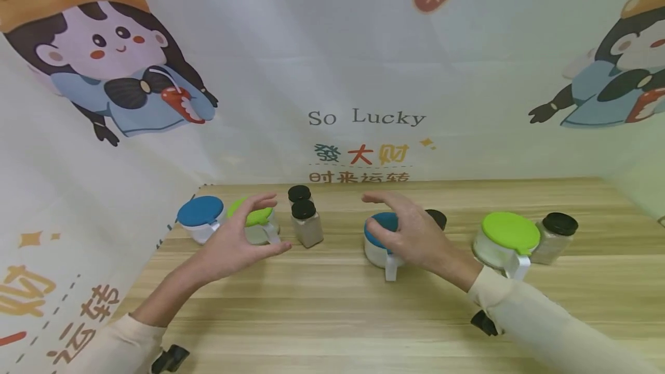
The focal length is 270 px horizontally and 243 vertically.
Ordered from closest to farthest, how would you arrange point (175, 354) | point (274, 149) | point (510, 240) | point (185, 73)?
point (175, 354) → point (510, 240) → point (185, 73) → point (274, 149)

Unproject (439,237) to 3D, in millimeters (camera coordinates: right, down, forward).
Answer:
(125, 73, 339)

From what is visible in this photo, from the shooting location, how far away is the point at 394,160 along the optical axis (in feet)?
1.948

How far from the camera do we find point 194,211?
0.516 meters

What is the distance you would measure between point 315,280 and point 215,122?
1.296ft

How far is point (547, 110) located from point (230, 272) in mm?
583

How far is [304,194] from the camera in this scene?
0.516 meters

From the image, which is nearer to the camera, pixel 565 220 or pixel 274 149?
pixel 565 220

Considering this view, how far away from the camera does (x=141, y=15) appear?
15.65 inches

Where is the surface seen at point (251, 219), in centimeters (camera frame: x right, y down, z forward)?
(-16.0, 6.7, 48.4)

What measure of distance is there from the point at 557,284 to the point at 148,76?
79.2 centimetres

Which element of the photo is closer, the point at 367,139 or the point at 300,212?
the point at 300,212

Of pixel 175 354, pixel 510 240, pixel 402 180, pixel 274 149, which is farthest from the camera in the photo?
pixel 402 180

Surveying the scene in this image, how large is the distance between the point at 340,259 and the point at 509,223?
0.289 meters

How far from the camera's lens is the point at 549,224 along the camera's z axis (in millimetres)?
424

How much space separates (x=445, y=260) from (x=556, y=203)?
1.392ft

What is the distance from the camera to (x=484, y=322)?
0.333 m

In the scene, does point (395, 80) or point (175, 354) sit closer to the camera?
point (175, 354)

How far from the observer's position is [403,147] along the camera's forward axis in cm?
56.2

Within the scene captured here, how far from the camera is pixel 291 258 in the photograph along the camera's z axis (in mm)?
506

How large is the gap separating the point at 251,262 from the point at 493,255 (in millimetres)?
391

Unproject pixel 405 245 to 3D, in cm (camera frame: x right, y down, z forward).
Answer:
(8.2, 8.3, 33.8)

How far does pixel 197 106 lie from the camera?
20.39 inches
